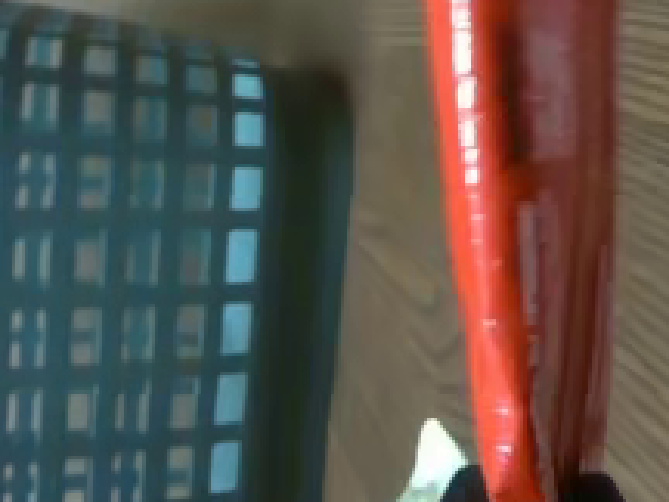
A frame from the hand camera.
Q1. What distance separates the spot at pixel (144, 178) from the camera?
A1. 0.503 meters

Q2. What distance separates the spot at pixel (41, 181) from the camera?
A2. 0.488 meters

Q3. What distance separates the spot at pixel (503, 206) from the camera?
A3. 0.080 meters

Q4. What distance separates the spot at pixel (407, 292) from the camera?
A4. 0.402 meters

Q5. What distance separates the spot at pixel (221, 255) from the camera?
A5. 0.516 meters

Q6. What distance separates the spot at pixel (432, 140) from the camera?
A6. 0.381 meters

